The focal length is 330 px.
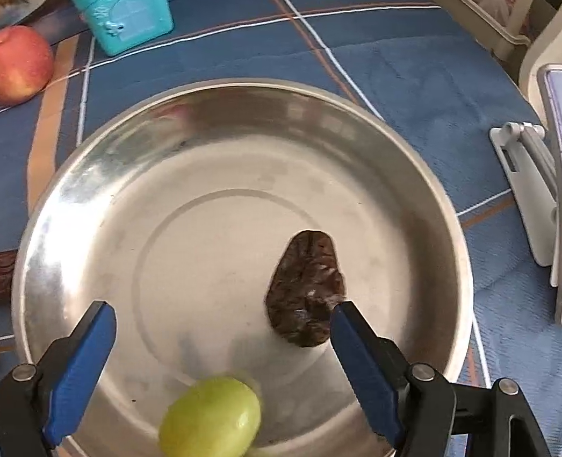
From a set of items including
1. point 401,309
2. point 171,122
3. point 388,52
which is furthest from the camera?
point 388,52

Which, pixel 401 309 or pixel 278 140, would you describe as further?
pixel 278 140

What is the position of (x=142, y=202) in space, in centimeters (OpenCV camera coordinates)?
(-8.3, -1.5, 18.4)

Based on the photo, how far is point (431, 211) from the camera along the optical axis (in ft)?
0.517

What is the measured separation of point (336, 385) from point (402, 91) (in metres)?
0.204

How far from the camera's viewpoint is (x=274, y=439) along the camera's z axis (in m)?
0.140

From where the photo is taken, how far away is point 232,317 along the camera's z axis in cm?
16.3

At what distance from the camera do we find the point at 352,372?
93 mm

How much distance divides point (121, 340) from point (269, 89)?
16.5 centimetres

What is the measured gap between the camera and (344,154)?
0.186 meters

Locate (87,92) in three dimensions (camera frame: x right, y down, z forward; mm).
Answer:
(-153, -112, 216)

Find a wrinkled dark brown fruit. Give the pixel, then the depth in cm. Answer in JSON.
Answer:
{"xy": [305, 295], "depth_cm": 13.6}

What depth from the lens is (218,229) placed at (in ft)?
0.594

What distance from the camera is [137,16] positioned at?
21.9cm

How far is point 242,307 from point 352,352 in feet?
0.271

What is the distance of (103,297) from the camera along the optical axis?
0.162m

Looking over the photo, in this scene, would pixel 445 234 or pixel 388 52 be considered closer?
pixel 445 234

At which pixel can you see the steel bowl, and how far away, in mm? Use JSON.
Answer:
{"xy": [93, 193], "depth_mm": 171}

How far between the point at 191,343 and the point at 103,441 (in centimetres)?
6.9

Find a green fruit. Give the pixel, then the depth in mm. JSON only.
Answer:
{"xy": [209, 427], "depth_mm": 110}
